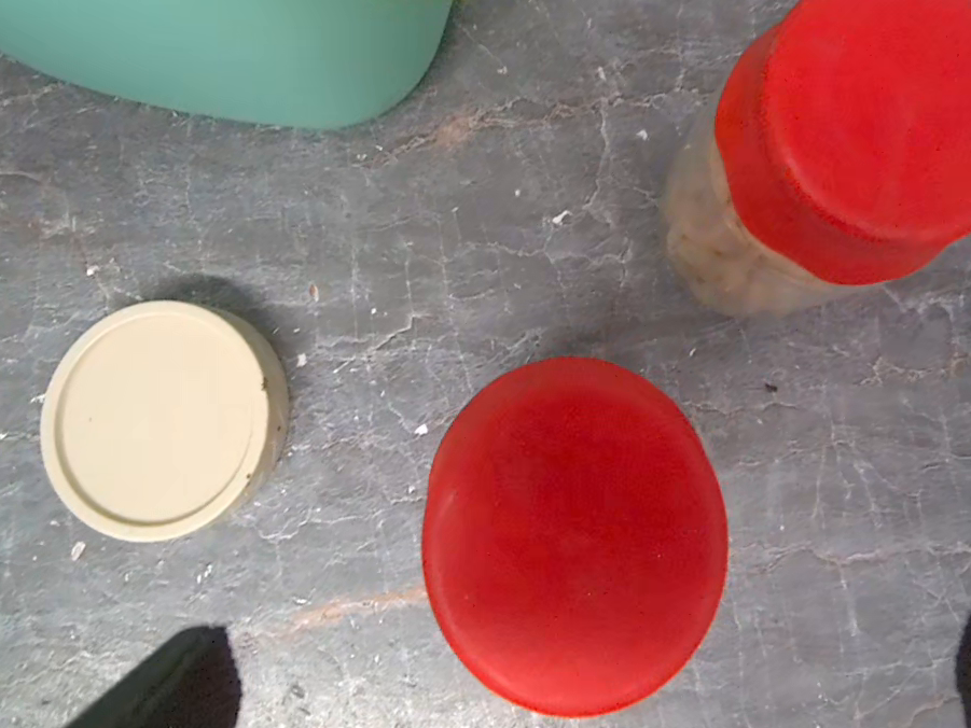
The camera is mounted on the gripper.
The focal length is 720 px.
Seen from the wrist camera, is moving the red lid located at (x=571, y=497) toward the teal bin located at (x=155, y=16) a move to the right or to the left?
left
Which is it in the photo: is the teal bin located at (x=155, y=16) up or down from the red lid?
up
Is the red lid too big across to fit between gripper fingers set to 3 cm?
yes
